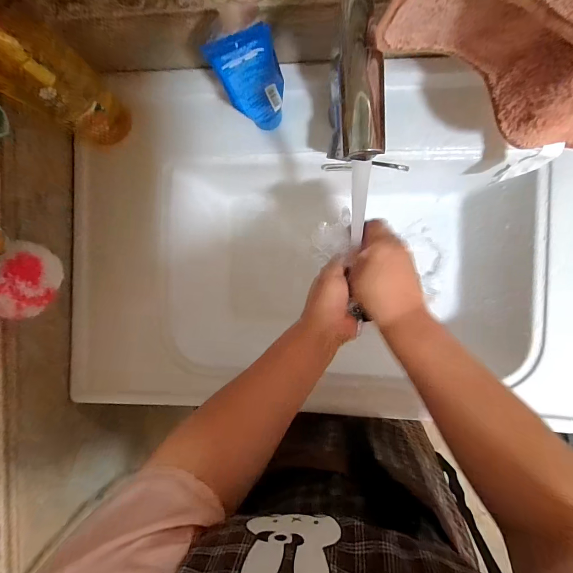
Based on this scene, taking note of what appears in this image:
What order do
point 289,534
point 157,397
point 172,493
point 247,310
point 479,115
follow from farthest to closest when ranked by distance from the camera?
1. point 247,310
2. point 157,397
3. point 479,115
4. point 172,493
5. point 289,534

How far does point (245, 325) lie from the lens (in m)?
0.627

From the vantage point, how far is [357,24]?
0.215m

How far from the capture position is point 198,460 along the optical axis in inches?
11.47

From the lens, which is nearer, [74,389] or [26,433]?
[26,433]

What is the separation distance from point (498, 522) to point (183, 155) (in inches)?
22.72

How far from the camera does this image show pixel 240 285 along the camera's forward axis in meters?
0.621

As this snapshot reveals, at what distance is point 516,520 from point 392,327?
0.173 metres

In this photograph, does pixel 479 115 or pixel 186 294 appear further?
pixel 186 294

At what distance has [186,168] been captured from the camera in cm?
54.1

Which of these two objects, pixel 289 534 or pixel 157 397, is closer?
pixel 289 534

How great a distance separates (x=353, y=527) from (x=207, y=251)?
469 millimetres

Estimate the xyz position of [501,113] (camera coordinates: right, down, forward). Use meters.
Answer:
(0.214, -0.171, 0.331)

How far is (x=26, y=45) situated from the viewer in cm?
33.3

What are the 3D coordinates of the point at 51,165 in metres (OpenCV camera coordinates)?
(-0.318, -0.163, 0.451)

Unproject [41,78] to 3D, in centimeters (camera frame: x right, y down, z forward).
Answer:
(-26.0, -22.2, 35.5)

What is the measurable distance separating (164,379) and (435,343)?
1.455 ft

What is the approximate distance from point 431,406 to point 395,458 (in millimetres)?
117

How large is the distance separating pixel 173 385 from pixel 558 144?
0.623 metres

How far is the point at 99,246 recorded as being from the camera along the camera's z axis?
0.509 meters

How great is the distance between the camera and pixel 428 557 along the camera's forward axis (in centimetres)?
22.0

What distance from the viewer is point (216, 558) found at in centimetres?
20.3

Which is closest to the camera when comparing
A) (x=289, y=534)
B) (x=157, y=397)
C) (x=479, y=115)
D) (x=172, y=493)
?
(x=289, y=534)
